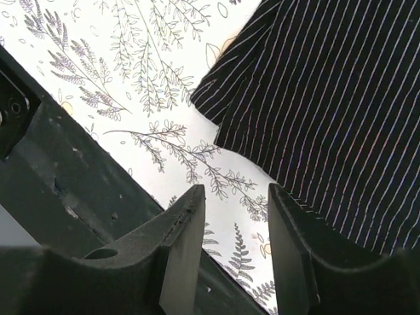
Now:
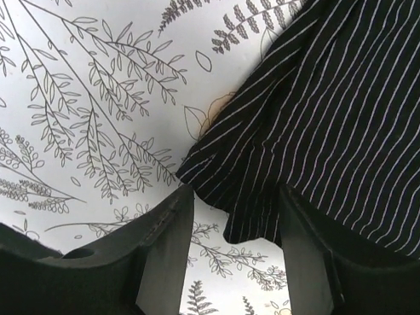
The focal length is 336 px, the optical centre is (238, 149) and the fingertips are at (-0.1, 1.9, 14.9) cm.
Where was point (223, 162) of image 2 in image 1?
[221, 85]
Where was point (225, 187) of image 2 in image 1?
[221, 107]
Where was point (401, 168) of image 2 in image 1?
[366, 106]
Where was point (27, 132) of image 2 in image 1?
[106, 55]
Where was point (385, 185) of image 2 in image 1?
[354, 122]
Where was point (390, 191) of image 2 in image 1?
[358, 129]
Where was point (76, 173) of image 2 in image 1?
[130, 89]
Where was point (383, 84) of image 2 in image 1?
[347, 29]
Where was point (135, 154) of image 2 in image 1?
[169, 78]
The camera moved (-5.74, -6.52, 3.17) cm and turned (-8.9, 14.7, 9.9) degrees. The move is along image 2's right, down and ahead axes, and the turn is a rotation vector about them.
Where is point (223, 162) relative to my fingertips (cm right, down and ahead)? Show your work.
Match in image 1: (221, 85)
Lens distortion: small
Corrected for the turn = (221, 85) rotated by (8.9, -14.7, -9.9) degrees = (112, 36)
Disparity in y = 36 - 162 = -126 px
Pixels from centre = 36 - 149 = -113 px
Depth = (focal length * move down - pixels from centre * move ahead) / disparity = (336 * (-6.52) - (-113) * 3.17) / (-126) = (-2190.72 - (-358.21)) / (-126) = -1832.51 / (-126) = 14.5 cm
Right of the camera = (x - centre x) * depth / focal length = (223 - 238) * 14.5 / 336 = -0.6 cm
Down from the camera = (y - centre y) * depth / focal length = (162 - 149) * 14.5 / 336 = 0.6 cm
From the fingertips = (right, down, depth) - fingertips = (-0.6, 0.6, 14.5) - (-0.1, 1.9, 14.9) = (-0.5, -1.3, -0.4) cm
Would closing now pinch that exact spot? maybe
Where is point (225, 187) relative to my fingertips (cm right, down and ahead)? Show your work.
Match in image 1: (221, 107)
Lens distortion: small
Corrected for the turn = (221, 107) rotated by (8.9, -14.7, -9.9) degrees = (117, 61)
Disparity in y = 61 - 187 = -126 px
Pixels from centre = 61 - 149 = -88 px
Depth = (focal length * move down - pixels from centre * move ahead) / disparity = (336 * (-6.52) - (-88) * 3.17) / (-126) = (-2190.72 - (-278.96)) / (-126) = -1911.76 / (-126) = 15.2 cm
Right of the camera = (x - centre x) * depth / focal length = (225 - 238) * 15.2 / 336 = -0.6 cm
Down from the camera = (y - centre y) * depth / focal length = (187 - 149) * 15.2 / 336 = 1.7 cm
From the fingertips = (right, down, depth) - fingertips = (-0.6, 1.7, 15.2) - (-0.1, 1.9, 14.9) = (-0.5, -0.2, 0.3) cm
Would closing now pinch that exact spot? yes
